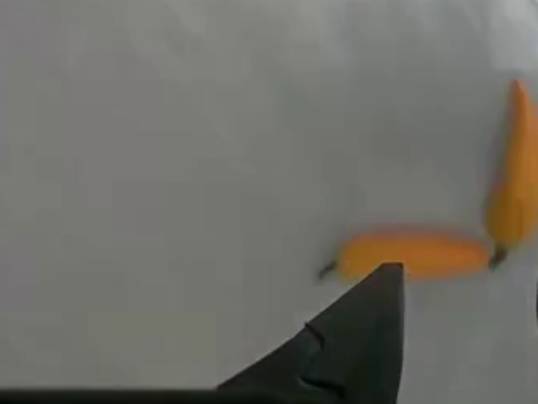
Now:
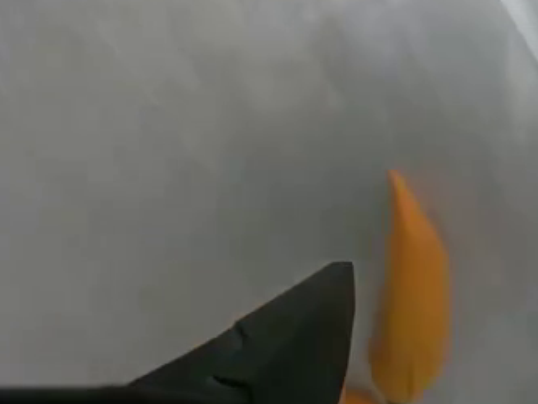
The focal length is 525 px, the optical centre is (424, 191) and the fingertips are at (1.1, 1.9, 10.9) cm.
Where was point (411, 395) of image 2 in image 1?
[520, 237]
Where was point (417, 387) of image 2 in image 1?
[525, 230]
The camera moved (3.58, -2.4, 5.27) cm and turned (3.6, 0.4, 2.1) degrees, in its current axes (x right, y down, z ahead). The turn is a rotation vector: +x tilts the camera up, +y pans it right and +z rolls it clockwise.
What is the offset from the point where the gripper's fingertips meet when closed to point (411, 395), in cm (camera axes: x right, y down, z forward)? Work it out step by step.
Match in image 1: (520, 237)
Lens distortion: small
Corrected for the turn = (520, 237) rotated by (-3.6, -0.4, -2.1) degrees = (519, 267)
Parallax in y = 267 − 395 = -128 px
Pixels from centre = 267 − 191 = 76 px
Depth = (focal length × move down − pixels from centre × move ahead) ÷ parallax = (525 × (-2.4) − 76 × 5.27) ÷ (-128) = (-1260 − 400.52) ÷ (-128) = -1660.52 ÷ (-128) = 13.0 cm
Right of the camera = (x − centre x) × depth ÷ focal length = (411 − 424) × 13.0 ÷ 525 = -0.3 cm
Down from the camera = (y − centre y) × depth ÷ focal length = (395 − 191) × 13.0 ÷ 525 = 5.1 cm
From the fingertips = (right, down, depth) − fingertips = (-0.3, 5.1, 13.0) − (1.1, 1.9, 10.9) = (-1.4, 3.2, 2.1) cm
Between the fingers? no
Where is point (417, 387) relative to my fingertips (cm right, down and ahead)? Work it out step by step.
Match in image 1: (525, 230)
Lens distortion: small
Corrected for the turn = (525, 230) rotated by (-3.6, -0.4, -2.1) degrees = (524, 260)
Parallax in y = 260 − 387 = -127 px
Pixels from centre = 260 − 191 = 69 px
Depth = (focal length × move down − pixels from centre × move ahead) ÷ parallax = (525 × (-2.4) − 69 × 5.27) ÷ (-127) = (-1260 − 363.63) ÷ (-127) = -1623.63 ÷ (-127) = 12.8 cm
Right of the camera = (x − centre x) × depth ÷ focal length = (417 − 424) × 12.8 ÷ 525 = -0.2 cm
Down from the camera = (y − centre y) × depth ÷ focal length = (387 − 191) × 12.8 ÷ 525 = 4.8 cm
From the fingertips = (right, down, depth) − fingertips = (-0.2, 4.8, 12.8) − (1.1, 1.9, 10.9) = (-1.3, 2.9, 1.9) cm
Between the fingers? no
